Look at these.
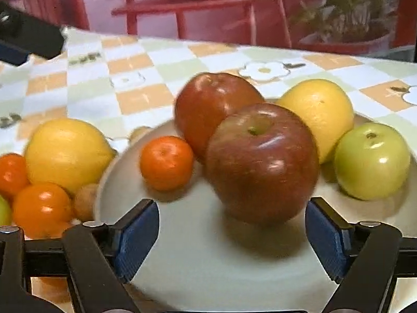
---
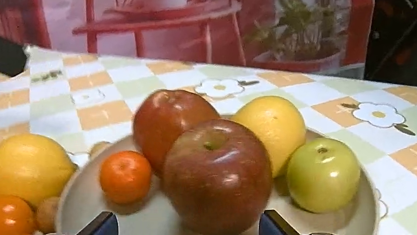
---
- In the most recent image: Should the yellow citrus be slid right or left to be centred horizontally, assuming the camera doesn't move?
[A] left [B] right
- B
